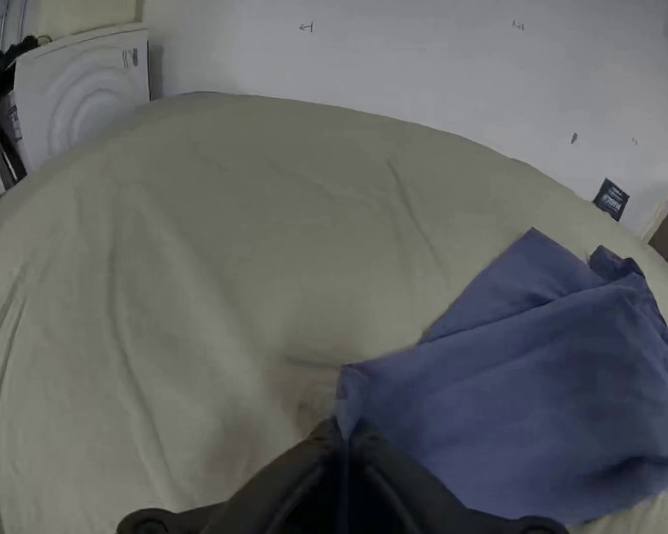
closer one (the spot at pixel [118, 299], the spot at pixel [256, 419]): The spot at pixel [256, 419]
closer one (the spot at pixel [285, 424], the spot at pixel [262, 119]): The spot at pixel [285, 424]
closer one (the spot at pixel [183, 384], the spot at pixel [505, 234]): The spot at pixel [183, 384]
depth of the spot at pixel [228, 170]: 30.4 cm
